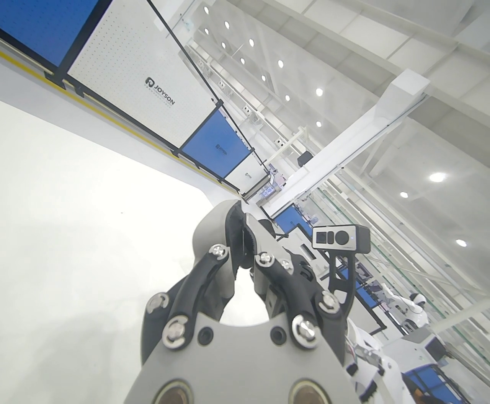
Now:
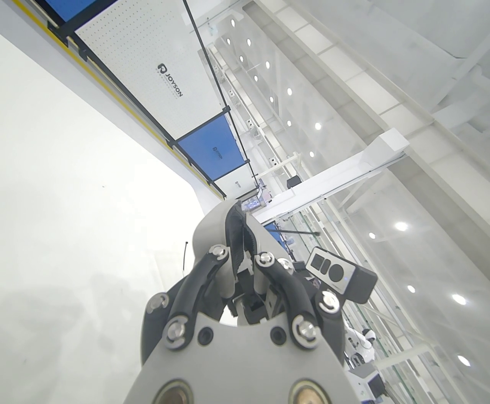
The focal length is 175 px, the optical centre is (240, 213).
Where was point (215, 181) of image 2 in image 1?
[225, 178]
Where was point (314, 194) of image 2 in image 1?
[329, 166]
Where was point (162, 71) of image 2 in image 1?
[150, 84]
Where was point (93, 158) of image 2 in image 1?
[105, 191]
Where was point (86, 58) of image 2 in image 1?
[83, 95]
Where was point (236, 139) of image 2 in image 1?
[236, 130]
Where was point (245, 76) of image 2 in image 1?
[232, 62]
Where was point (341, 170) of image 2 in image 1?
[355, 132]
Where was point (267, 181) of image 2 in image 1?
[278, 165]
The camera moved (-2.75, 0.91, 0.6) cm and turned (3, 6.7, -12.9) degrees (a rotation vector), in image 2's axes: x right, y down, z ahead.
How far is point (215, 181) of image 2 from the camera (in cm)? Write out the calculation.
Match in image 1: (225, 178)
Lens distortion: small
With the camera's turn undone = (225, 178) rotated by (-3, -6.7, 12.9) degrees = (212, 182)
Shift in x = 212 - 215 = -3 px, too small to triangulate
Estimated depth: about 369.7 cm
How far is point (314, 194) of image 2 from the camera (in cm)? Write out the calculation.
Match in image 1: (329, 166)
Lens distortion: small
With the camera's turn undone = (329, 166) rotated by (-3, -6.7, 12.9) degrees = (311, 195)
Shift in x = 311 - 314 = -3 px, too small to triangulate
Estimated depth: about 316.4 cm
